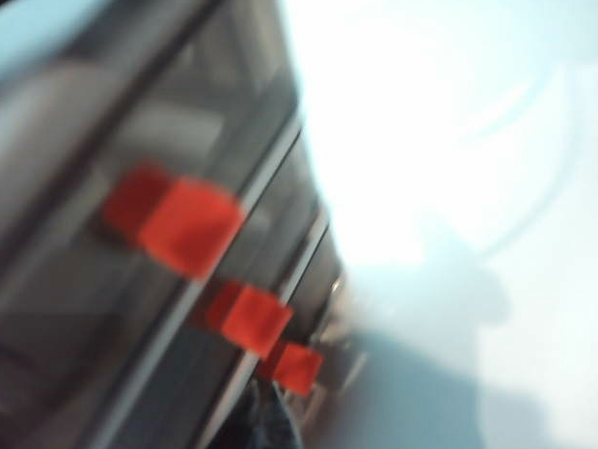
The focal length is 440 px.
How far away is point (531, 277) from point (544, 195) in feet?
0.145

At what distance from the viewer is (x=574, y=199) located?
0.663 feet

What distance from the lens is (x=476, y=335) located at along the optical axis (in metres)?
0.180

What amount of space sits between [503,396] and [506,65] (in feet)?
0.619

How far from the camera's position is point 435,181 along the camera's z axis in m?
0.226

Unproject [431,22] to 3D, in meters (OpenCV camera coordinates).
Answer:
(0.089, -0.135, 0.295)

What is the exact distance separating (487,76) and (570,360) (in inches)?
6.50

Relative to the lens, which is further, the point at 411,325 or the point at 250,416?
the point at 411,325

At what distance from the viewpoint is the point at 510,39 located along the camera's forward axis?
26.8 cm

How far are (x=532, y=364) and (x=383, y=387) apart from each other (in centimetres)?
5.8

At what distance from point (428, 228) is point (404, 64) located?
0.124 m

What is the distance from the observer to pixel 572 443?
0.502 feet

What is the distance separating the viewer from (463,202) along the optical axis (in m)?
0.215

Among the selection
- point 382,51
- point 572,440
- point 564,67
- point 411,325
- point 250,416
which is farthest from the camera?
point 382,51

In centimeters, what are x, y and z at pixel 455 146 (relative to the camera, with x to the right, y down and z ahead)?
(8.4, -4.2, 23.5)

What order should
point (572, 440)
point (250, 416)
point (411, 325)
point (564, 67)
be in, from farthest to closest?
1. point (564, 67)
2. point (411, 325)
3. point (572, 440)
4. point (250, 416)

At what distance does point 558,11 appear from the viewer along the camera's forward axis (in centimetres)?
27.2

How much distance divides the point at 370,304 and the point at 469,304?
42 mm

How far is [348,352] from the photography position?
0.188 metres

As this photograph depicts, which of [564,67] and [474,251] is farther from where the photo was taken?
[564,67]

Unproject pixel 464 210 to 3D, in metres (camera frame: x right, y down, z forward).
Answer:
(0.081, -0.007, 0.213)

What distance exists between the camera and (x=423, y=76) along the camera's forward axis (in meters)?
0.269

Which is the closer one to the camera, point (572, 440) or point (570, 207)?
point (572, 440)
